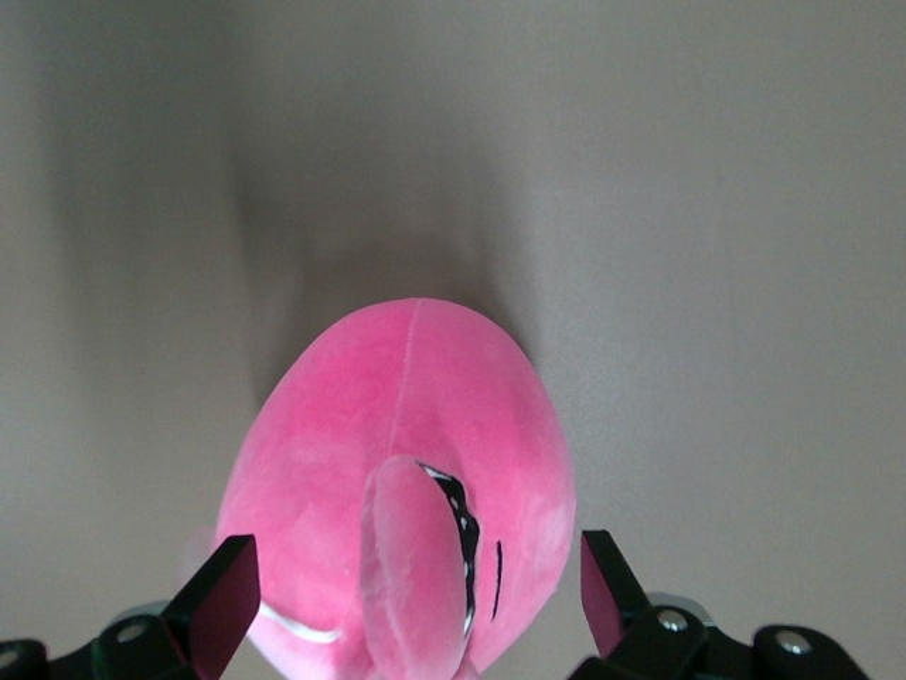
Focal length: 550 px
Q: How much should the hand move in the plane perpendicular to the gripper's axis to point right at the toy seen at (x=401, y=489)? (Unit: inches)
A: left 0.2, then up 0.6
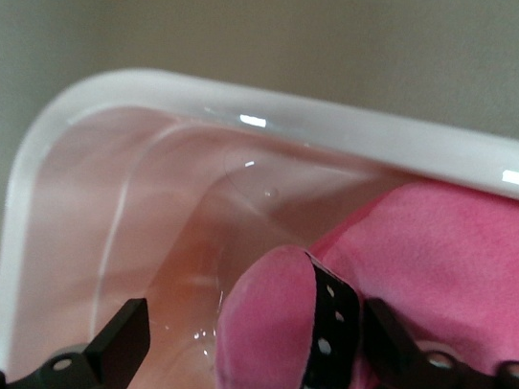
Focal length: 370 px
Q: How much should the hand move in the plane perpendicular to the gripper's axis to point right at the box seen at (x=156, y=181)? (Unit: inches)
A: left 2.3, then up 1.9
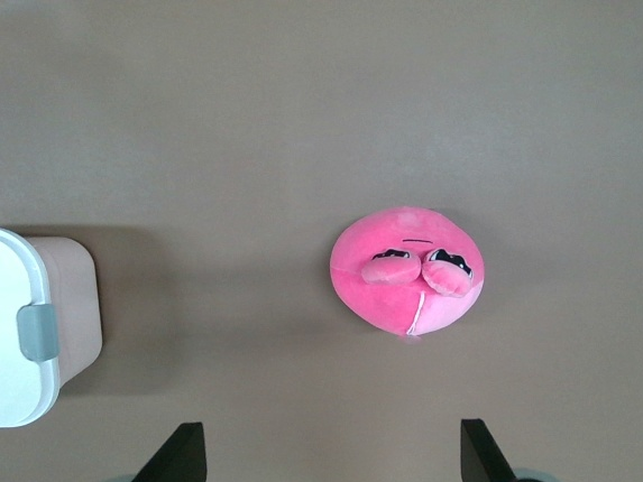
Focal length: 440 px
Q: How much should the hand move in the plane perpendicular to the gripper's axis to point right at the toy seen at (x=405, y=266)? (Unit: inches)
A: right 2.3, then up 1.3
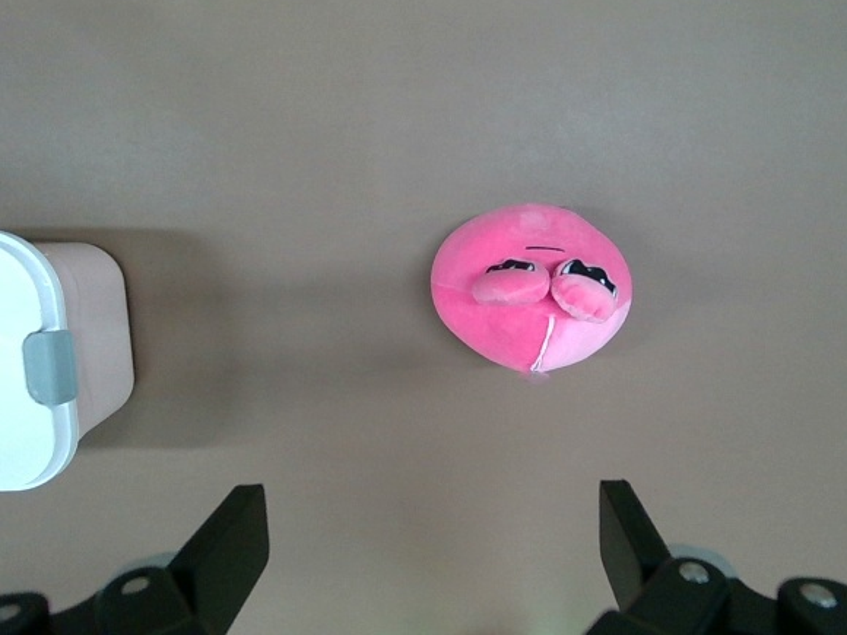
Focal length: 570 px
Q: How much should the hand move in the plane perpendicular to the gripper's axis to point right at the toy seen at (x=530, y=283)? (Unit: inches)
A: right 2.3, then up 1.2
